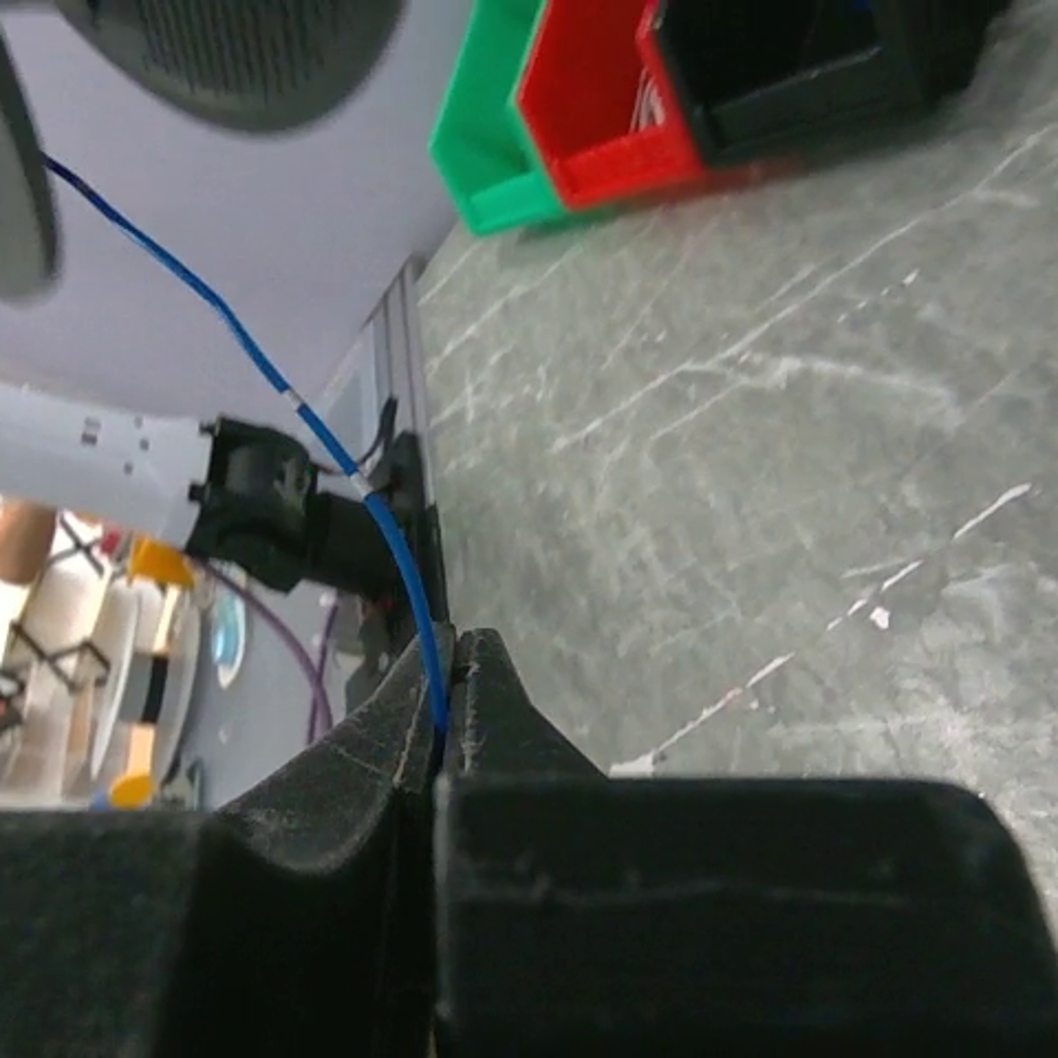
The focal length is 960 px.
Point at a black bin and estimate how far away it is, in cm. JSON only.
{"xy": [893, 65], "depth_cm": 33.3}
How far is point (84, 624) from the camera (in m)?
2.981
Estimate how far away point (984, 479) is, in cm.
30.4
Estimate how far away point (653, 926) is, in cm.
3.1
